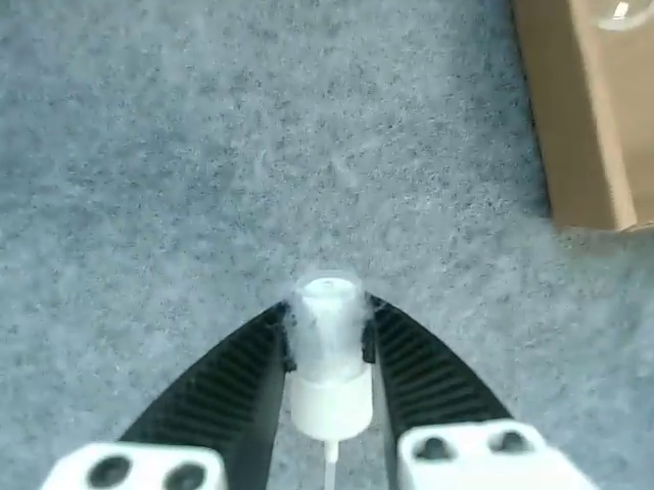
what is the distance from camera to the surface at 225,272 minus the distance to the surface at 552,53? 1.5 in, approximately.
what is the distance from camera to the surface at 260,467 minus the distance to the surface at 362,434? -3.5 in, approximately.
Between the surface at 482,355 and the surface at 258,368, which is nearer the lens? the surface at 258,368
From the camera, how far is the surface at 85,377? About 7.2 in from the camera.
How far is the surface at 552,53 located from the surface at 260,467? The distance is about 5.4 in.
